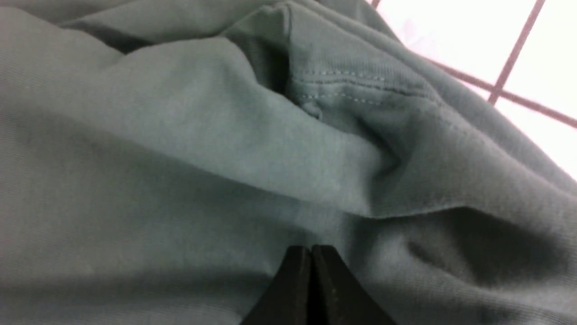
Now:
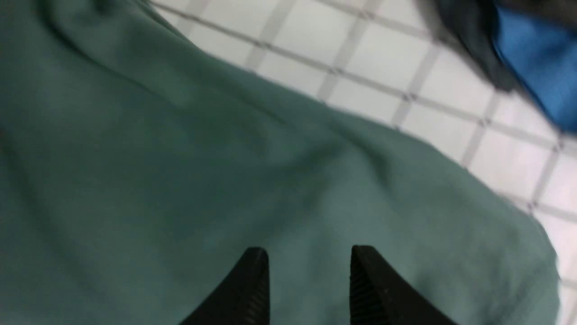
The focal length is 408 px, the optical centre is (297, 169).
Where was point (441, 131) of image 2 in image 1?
out of view
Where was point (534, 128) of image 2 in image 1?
out of view
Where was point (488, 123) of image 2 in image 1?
out of view
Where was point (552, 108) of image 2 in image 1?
out of view
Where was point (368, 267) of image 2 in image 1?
on the gripper
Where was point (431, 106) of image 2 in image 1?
out of view
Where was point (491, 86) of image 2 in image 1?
out of view
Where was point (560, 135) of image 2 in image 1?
out of view
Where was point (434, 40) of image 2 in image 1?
out of view
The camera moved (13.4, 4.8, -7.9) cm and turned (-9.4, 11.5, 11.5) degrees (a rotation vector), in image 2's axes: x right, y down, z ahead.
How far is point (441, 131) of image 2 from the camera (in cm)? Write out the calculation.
In image 1: out of view, so can't triangulate
Estimated depth: about 22.7 cm
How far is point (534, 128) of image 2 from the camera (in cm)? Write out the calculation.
In image 1: out of view, so can't triangulate
Estimated depth: about 22.7 cm
